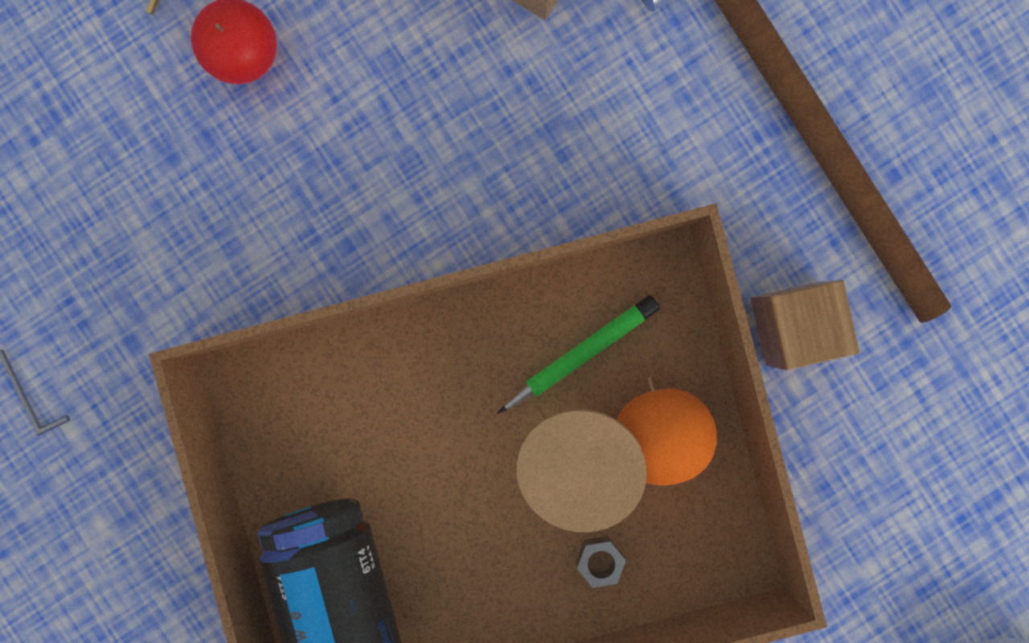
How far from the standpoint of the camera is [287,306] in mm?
680

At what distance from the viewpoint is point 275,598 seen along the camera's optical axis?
61.3 centimetres

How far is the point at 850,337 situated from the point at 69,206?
0.587m

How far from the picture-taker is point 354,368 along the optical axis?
67.8 cm

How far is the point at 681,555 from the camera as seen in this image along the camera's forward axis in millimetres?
680

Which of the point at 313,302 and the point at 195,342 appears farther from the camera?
the point at 313,302

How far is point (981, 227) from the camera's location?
2.228ft

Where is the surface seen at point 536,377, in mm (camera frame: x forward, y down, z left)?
(666, 42, -17)

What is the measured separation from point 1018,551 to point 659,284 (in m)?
0.345

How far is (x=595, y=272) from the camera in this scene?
0.677 m

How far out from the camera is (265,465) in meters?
0.679

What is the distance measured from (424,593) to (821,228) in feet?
1.355

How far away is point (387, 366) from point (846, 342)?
0.335 meters

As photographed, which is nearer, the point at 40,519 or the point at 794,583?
the point at 794,583

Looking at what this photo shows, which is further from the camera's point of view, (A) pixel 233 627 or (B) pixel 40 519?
(B) pixel 40 519

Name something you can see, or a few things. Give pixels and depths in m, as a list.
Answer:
- cube (805,325): 0.627 m
- jar (326,576): 0.602 m

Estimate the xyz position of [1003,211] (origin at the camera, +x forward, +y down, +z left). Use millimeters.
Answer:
(679, -84, -374)

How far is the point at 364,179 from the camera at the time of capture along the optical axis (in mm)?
678
